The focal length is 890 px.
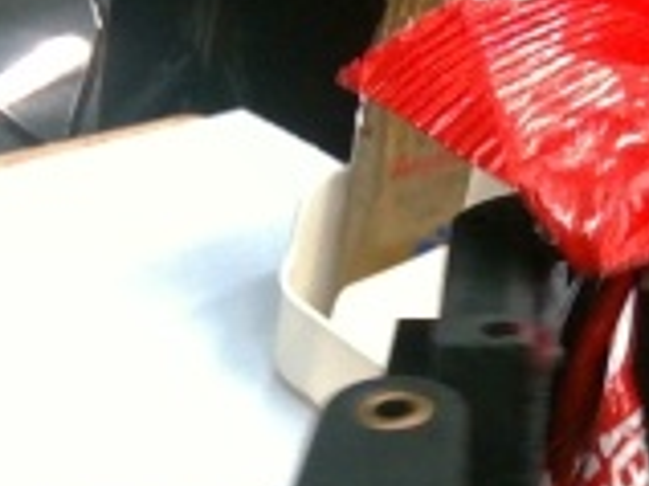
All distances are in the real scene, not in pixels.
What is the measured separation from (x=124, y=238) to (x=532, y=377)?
0.427 m

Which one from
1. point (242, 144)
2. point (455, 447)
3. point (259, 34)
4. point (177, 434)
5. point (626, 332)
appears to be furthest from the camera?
point (259, 34)

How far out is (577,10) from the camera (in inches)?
4.34

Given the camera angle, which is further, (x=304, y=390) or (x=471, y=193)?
(x=471, y=193)

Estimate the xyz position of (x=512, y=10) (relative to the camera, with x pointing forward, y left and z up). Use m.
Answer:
(0.110, -0.024, 0.030)

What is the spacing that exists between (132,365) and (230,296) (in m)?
0.075

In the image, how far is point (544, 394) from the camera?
0.076 meters

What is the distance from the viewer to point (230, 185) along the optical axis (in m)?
0.561

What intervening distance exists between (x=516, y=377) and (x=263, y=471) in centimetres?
30.3

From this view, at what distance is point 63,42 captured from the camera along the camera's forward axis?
226.8 cm

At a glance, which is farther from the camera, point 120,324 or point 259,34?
point 259,34

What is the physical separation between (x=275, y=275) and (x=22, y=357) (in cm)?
13.8

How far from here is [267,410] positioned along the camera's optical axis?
1.298ft

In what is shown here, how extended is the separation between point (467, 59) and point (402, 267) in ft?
0.981

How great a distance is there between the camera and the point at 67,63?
2.188m

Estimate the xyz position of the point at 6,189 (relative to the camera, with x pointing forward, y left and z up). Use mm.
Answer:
(500, 161, 28)

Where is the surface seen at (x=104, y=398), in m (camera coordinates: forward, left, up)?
(0.383, 0.087, -0.063)

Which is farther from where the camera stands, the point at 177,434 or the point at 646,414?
the point at 177,434

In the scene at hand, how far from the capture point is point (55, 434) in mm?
361

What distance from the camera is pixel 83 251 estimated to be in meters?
0.468

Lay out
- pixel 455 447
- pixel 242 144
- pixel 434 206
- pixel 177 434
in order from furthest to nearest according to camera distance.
pixel 242 144 > pixel 434 206 > pixel 177 434 > pixel 455 447

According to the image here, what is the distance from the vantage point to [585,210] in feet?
0.280

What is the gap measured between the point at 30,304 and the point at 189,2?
1174 mm
